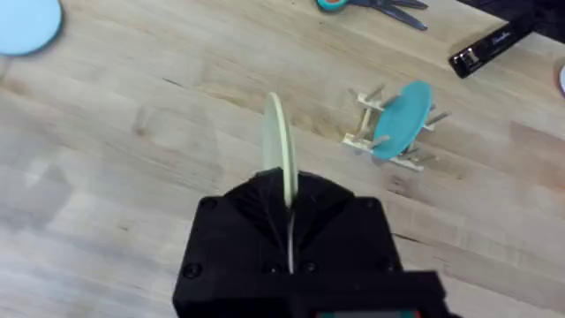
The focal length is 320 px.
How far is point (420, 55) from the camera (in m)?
0.532
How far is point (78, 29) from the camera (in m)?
0.463
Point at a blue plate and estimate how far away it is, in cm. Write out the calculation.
Pixel: (403, 118)
Edge pixels: (379, 157), (425, 82)
Apparent span = sqrt((425 - 379)^2 + (157 - 82)^2) = 88 px
True span ≈ 11.2 cm
Depth = focal length * true span / apparent span = 320 * 11.2 / 88 = 40.7 cm
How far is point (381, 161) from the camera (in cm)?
48.9
